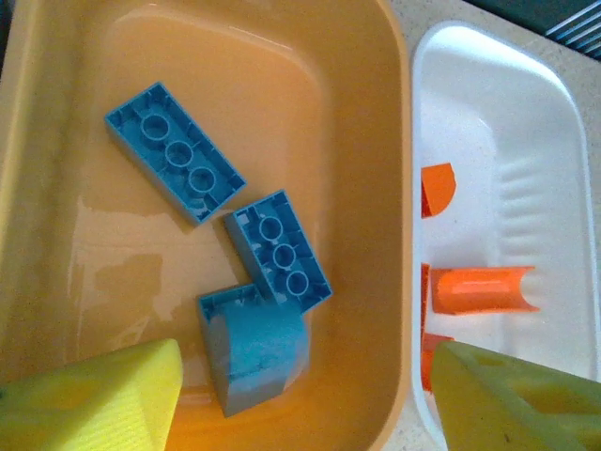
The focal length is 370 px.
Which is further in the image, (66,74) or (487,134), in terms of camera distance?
(487,134)

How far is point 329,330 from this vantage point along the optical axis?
21.1cm

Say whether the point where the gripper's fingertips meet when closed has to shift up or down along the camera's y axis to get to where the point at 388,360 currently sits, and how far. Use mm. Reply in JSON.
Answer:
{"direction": "down", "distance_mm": 29}

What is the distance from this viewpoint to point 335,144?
230 mm

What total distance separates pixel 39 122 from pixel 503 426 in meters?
0.16

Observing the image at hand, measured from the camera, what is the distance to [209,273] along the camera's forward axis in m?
0.19

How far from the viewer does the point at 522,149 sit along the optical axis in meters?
0.29

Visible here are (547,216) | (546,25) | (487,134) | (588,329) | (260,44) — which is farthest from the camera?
(546,25)

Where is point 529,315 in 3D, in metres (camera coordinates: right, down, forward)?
(0.171, 0.068, 0.271)

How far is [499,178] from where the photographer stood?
0.997 feet

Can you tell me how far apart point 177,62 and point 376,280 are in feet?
0.52

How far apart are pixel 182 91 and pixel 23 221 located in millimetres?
108

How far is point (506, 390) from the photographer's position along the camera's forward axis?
0.07 metres

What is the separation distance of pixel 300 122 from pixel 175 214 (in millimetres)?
96

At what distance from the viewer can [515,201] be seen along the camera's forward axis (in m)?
0.29

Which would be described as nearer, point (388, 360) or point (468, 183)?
point (388, 360)

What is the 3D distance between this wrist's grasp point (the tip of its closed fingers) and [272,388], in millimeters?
87

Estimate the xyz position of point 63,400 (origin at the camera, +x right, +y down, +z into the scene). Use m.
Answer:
(-0.046, 0.034, 0.070)

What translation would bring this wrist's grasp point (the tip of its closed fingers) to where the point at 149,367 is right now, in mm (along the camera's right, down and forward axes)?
(-33, -4, -16)

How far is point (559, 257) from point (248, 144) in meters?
0.23

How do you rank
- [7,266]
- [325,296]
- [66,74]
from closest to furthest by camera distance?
[7,266]
[66,74]
[325,296]

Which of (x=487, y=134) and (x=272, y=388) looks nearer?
(x=272, y=388)

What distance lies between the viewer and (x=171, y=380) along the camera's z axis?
3.49 inches

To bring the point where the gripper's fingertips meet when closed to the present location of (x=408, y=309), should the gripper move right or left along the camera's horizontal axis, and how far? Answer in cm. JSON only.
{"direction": "right", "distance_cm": 4.9}

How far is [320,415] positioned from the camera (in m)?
0.18

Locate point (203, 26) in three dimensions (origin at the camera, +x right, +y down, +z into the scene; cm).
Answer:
(-5.5, -11.3, 20.6)

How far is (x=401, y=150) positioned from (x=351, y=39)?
3.01 inches
